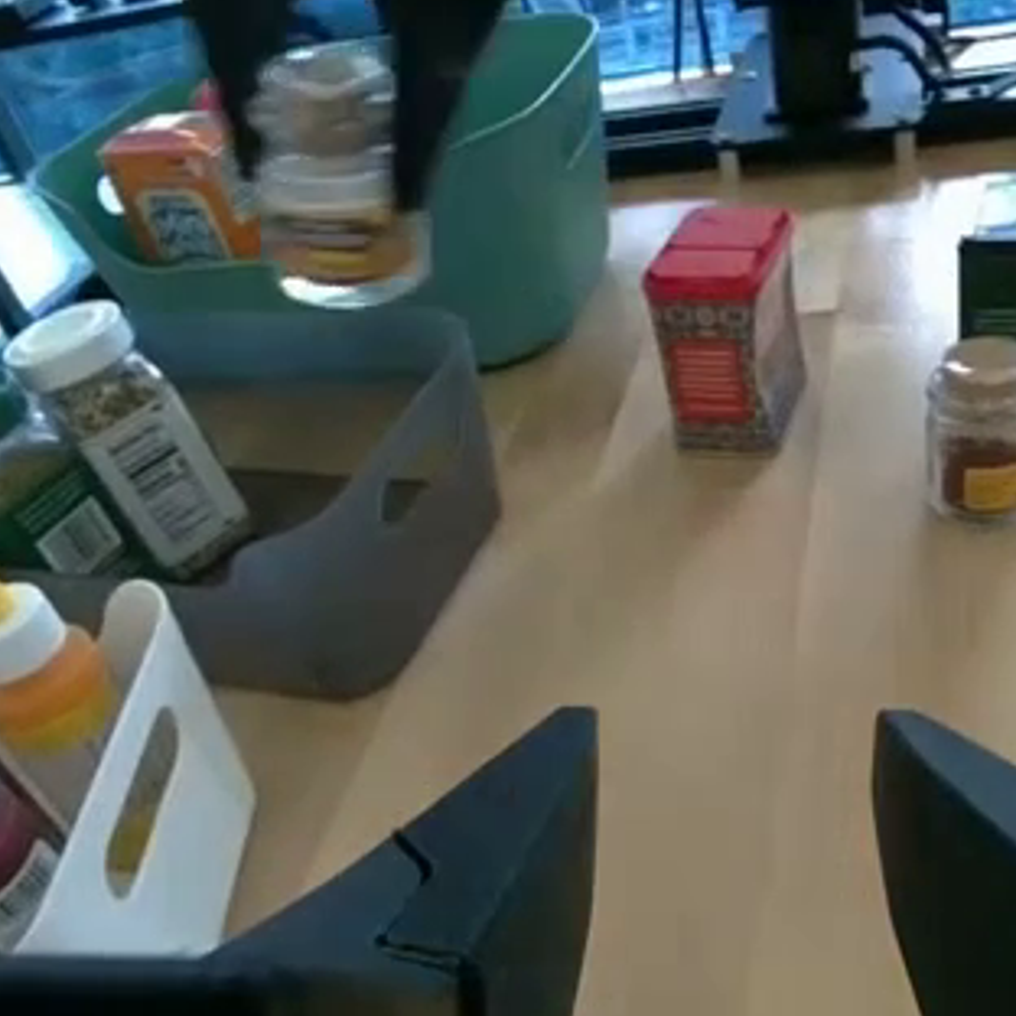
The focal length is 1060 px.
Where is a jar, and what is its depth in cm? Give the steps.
Pixel: (991, 415)
Edge pixels: (988, 340), (988, 519)
Span in the image = 519 - 340 = 179 px
Physical span ~ 6.3 cm
Distance from the camera = focal length * physical span / span in the image = 1060 * 6.3 / 179 = 37.3 cm
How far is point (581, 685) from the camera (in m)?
0.363
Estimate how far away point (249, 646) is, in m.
0.362
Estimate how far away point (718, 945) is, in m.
0.283
